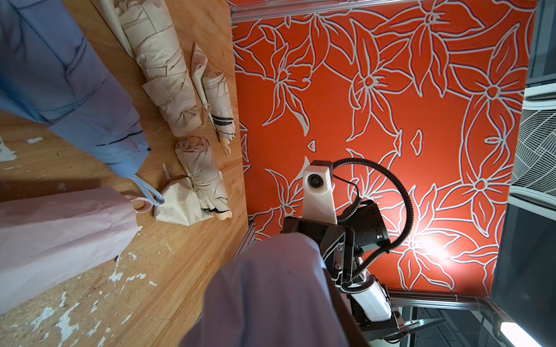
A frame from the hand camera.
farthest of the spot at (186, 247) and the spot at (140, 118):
The spot at (186, 247).
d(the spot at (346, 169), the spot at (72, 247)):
716 millimeters.
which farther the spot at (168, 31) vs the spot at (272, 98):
The spot at (272, 98).
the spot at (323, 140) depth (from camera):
731 millimeters.
